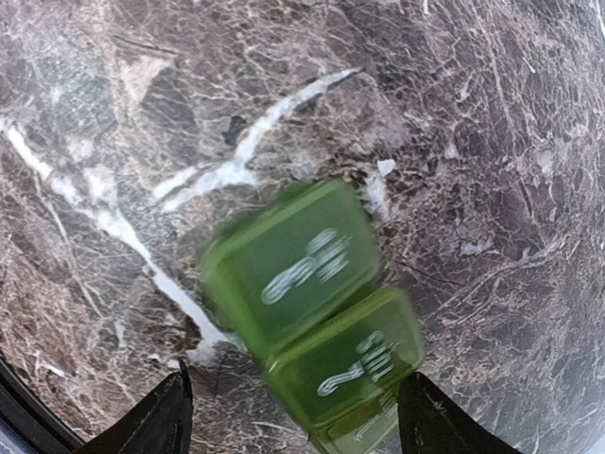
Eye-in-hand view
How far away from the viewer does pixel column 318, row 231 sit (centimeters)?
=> The depth is 7.6 centimeters.
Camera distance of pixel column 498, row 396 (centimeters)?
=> I'd estimate 13.7 centimeters.
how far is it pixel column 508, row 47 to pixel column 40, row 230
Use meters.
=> It comes to 0.179 meters.
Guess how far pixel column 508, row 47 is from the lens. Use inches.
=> 3.5 inches.
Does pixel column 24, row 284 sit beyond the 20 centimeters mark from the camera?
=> nope
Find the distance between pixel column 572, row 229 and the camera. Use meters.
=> It's 0.115 meters away.
